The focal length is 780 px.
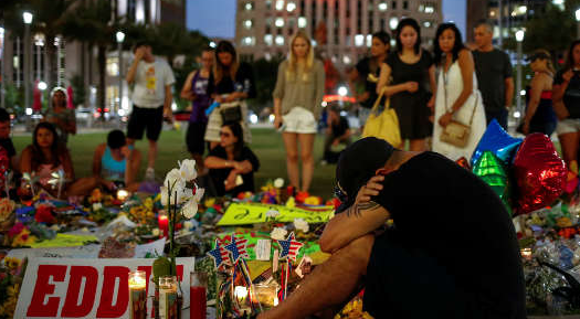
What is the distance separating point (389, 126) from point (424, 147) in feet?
3.61

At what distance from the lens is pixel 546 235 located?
6126 mm

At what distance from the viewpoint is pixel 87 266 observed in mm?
4133

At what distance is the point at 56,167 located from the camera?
8335 mm

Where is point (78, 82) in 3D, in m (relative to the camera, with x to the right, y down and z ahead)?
(-21.71, -7.95, 80.34)

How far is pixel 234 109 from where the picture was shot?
9161 millimetres

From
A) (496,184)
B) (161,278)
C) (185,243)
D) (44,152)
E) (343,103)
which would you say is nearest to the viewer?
(161,278)

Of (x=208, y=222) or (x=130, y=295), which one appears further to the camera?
(x=208, y=222)

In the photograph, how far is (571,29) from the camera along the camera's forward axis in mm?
53262

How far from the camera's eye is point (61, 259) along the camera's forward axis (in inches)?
165

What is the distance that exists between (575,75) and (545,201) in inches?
206

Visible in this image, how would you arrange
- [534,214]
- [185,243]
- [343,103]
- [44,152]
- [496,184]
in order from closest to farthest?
[496,184]
[185,243]
[534,214]
[44,152]
[343,103]

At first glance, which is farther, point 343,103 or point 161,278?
point 343,103

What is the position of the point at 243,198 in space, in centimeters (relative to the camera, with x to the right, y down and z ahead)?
(-45, 38, 762)

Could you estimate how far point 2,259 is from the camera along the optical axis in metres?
4.96

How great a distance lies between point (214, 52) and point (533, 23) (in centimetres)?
5013

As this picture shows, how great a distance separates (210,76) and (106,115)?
5125cm

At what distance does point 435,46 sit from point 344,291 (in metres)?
5.02

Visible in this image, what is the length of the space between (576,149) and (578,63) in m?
1.04

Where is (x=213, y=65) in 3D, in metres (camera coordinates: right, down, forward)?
(-0.92, -1.14, 9.45)

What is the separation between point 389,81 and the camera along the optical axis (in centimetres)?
808

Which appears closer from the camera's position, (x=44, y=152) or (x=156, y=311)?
(x=156, y=311)

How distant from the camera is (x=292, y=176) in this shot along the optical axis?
355 inches
